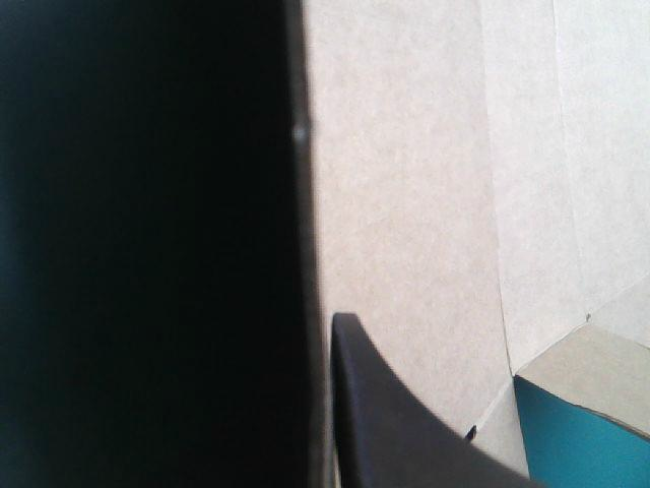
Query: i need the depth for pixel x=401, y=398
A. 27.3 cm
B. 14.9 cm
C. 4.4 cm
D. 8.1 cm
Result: D. 8.1 cm
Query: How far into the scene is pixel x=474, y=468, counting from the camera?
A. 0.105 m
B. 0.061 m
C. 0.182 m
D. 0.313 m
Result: B. 0.061 m
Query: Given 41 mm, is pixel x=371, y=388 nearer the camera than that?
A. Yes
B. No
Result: B. No
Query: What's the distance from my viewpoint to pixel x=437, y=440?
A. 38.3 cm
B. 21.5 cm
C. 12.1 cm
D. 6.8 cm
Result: D. 6.8 cm
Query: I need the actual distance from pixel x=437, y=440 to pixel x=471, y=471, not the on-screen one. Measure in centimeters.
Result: 0.9 cm
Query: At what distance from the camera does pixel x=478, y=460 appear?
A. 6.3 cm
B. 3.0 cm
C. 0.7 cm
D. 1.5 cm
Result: A. 6.3 cm
